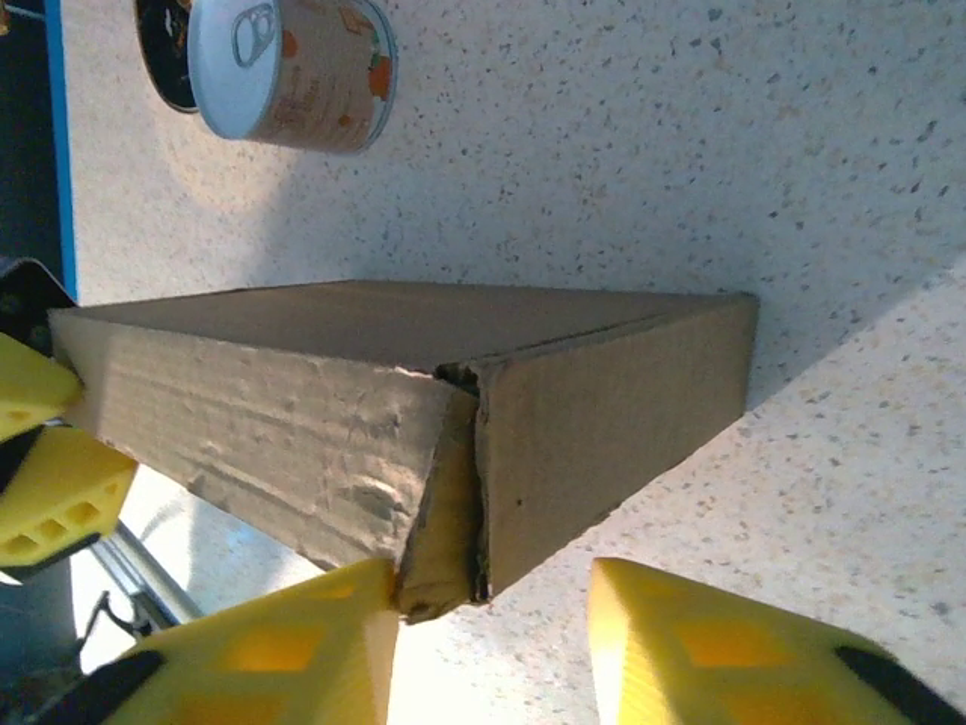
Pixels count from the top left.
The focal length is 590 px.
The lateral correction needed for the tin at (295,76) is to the left.
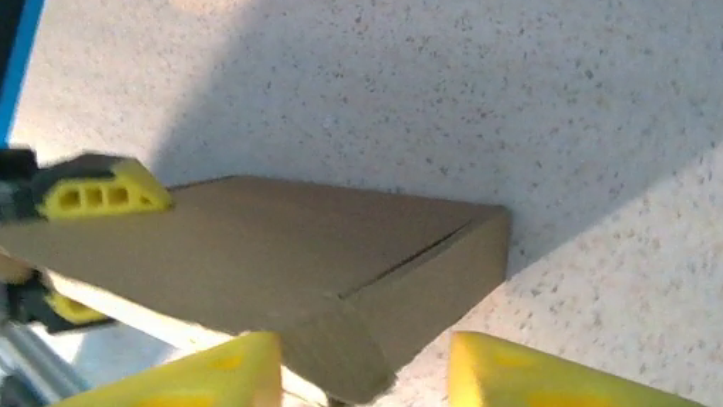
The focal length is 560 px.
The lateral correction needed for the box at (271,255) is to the left.
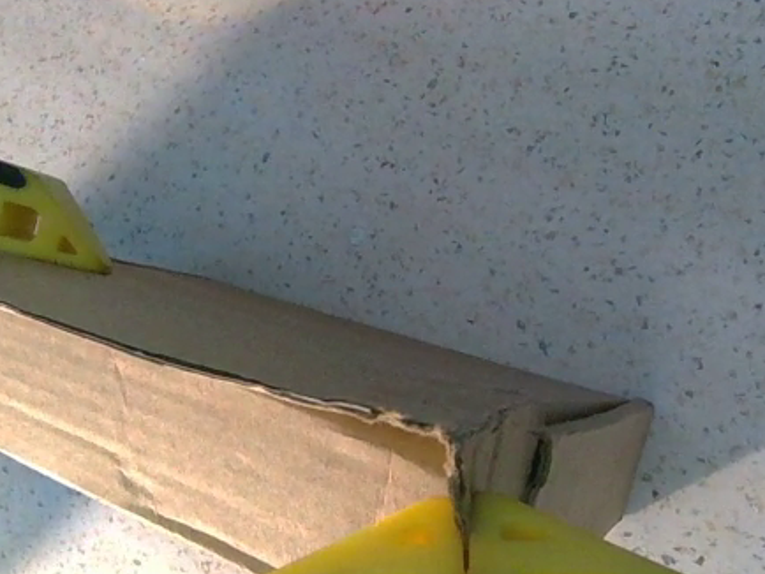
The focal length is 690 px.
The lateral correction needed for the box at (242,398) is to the left.
